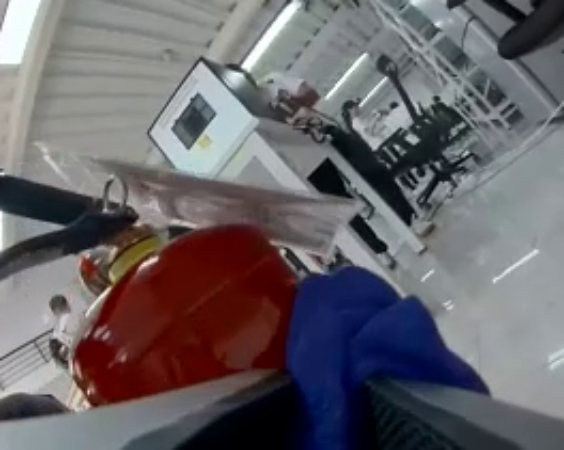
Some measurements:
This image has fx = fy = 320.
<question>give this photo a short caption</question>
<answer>tilted gripper view inside a bright workshop</answer>
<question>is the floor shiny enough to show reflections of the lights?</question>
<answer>yes, it is</answer>
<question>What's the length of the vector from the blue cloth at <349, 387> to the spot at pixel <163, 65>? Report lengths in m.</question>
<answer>3.79</answer>
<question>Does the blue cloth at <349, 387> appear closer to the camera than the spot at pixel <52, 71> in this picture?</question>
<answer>yep</answer>
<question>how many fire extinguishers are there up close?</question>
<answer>there's one up close.</answer>
